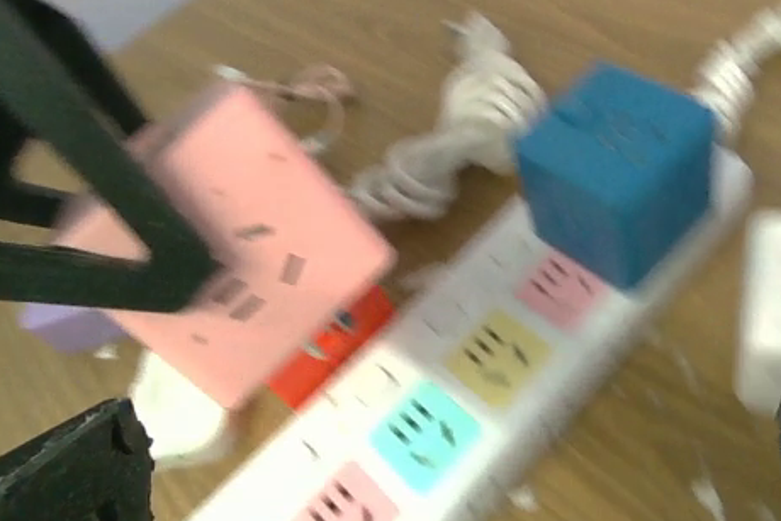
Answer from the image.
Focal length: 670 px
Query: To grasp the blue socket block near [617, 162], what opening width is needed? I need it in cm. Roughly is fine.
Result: Somewhere near 8 centimetres.
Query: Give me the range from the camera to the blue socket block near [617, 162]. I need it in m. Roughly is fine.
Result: Estimated at 0.24 metres.
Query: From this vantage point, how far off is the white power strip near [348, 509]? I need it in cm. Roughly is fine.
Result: The white power strip near [348, 509] sits about 25 centimetres away.
